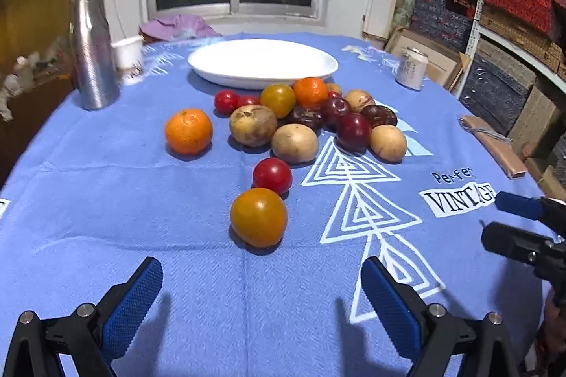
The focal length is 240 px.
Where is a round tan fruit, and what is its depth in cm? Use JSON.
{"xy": [252, 124], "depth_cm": 21.6}
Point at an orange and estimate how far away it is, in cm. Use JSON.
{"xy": [189, 129], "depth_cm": 20.6}
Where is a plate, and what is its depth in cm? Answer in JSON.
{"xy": [235, 63], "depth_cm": 40.6}
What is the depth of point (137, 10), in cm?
98.9
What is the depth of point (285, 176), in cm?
18.3
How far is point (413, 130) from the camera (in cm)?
29.3
